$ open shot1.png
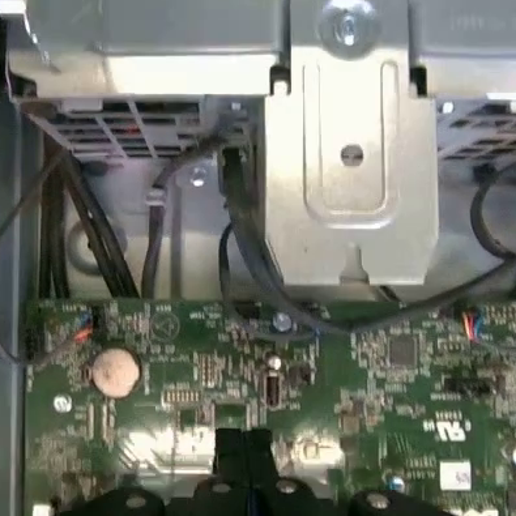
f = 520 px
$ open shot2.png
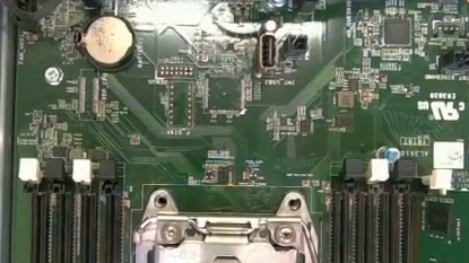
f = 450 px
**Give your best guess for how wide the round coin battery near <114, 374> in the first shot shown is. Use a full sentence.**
For the round coin battery near <114, 374> in the first shot shown, the width is 20 millimeters.

